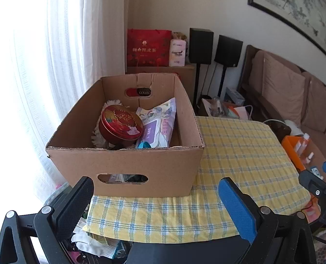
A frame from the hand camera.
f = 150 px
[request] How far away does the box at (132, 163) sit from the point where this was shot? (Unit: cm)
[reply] 20.7
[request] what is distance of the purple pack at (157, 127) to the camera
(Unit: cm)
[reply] 38.3
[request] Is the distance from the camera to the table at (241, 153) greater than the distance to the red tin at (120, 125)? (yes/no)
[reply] yes
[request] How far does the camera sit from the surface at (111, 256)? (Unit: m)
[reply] 0.317
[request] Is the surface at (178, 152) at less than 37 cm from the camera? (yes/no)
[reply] yes
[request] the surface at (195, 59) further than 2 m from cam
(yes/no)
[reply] no
